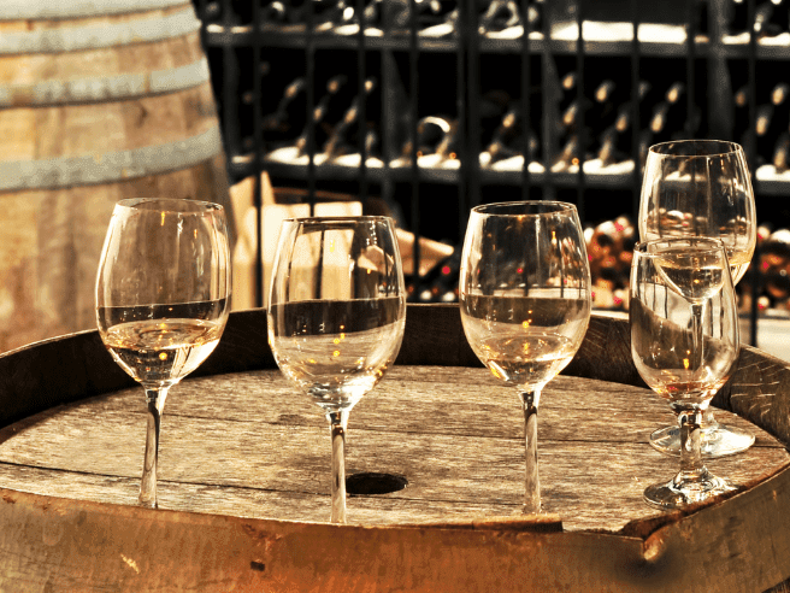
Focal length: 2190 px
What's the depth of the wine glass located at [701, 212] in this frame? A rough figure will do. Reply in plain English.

The depth at the wine glass located at [701, 212] is 1.4 m.

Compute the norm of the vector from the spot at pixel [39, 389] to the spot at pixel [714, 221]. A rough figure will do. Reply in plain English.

Between the spot at pixel [39, 389] and the spot at pixel [714, 221], the distance is 0.4 m.

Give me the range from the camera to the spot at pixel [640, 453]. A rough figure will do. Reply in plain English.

In this image, the depth of the spot at pixel [640, 453] is roughly 1.2 m.

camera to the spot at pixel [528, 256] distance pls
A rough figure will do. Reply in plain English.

The spot at pixel [528, 256] is at a depth of 1.1 m.

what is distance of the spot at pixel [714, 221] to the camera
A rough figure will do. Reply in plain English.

The z-distance from the camera to the spot at pixel [714, 221] is 1.4 m.

